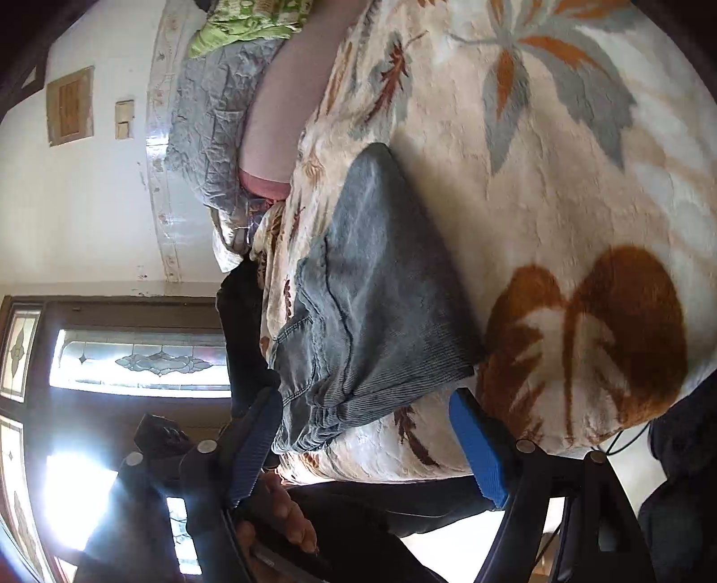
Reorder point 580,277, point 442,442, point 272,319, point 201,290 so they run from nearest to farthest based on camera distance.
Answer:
point 580,277
point 442,442
point 272,319
point 201,290

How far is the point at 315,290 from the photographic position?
0.256 m

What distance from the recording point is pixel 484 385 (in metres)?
0.122

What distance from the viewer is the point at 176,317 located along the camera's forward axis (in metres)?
1.285

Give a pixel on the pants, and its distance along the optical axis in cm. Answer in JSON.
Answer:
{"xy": [377, 292], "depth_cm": 17.2}

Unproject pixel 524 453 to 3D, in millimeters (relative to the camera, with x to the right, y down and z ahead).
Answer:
(51, 43, 67)

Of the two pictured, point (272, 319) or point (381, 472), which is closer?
point (381, 472)

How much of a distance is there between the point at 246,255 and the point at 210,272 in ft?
1.937

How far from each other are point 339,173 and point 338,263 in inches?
5.61

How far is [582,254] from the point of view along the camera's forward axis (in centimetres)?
7.3

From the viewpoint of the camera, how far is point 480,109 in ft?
0.347

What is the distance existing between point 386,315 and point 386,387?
0.146ft

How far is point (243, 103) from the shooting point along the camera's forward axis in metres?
0.495

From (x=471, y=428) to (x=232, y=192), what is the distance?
0.897 meters

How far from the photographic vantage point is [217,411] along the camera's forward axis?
1144 mm

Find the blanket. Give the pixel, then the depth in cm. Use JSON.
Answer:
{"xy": [560, 180], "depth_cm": 7.6}

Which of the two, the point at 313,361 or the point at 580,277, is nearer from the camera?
the point at 580,277

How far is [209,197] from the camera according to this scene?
71.7 centimetres

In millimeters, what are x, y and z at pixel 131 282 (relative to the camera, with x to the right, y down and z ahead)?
(-1380, -198, 1208)
